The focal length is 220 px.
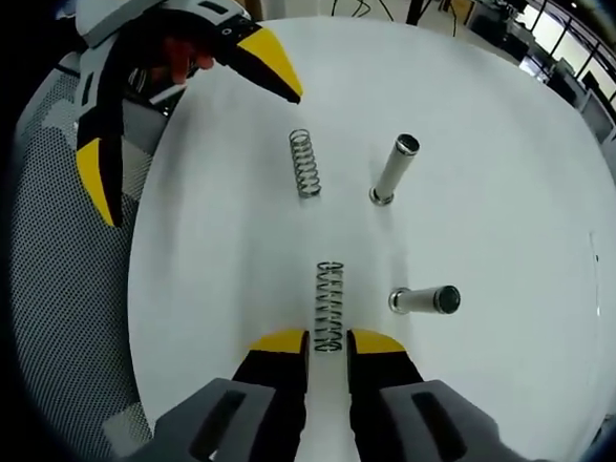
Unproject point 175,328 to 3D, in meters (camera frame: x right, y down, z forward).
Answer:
(-0.093, 0.066, 0.125)

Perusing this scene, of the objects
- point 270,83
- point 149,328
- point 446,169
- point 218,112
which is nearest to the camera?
point 270,83

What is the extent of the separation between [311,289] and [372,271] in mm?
38

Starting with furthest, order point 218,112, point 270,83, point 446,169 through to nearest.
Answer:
point 218,112 > point 446,169 > point 270,83

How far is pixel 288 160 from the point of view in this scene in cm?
16.0

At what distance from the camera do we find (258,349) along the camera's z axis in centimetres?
8.5

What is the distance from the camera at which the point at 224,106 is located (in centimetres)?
18.8

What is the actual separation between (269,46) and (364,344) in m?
0.152

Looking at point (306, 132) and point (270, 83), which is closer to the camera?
point (270, 83)

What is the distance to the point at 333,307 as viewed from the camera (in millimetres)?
125

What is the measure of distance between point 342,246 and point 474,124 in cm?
20.3

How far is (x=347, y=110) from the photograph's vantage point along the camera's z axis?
17.4 cm

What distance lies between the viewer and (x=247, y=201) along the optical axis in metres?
0.151

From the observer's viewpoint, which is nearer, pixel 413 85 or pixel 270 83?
pixel 270 83

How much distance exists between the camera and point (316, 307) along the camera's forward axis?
0.126 metres

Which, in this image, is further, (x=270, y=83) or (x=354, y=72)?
(x=354, y=72)

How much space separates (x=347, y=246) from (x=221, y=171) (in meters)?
0.110

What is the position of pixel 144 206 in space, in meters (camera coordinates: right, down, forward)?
(-0.145, -0.022, 0.157)

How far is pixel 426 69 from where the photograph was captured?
7.95 inches

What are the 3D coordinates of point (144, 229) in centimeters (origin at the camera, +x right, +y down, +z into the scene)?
(-13.8, -0.2, 15.0)

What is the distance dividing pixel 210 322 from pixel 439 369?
153 mm

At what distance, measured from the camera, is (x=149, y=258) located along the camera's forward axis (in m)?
0.142

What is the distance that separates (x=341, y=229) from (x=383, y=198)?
3.5cm
